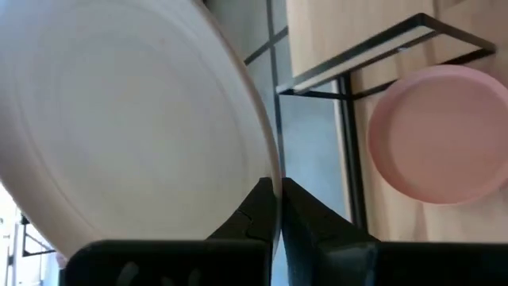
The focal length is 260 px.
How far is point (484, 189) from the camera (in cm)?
31.0
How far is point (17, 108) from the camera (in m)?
0.156
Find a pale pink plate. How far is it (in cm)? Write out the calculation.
Position in the image: (438, 126)
Edges: (438, 66), (438, 203)
Size in the image = 203 - 66 = 137 px
Actual size ≈ 18.6 cm
Depth = focal length × actual size / size in the image = 260 × 18.6 / 137 = 35.3 cm
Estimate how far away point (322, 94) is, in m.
0.429
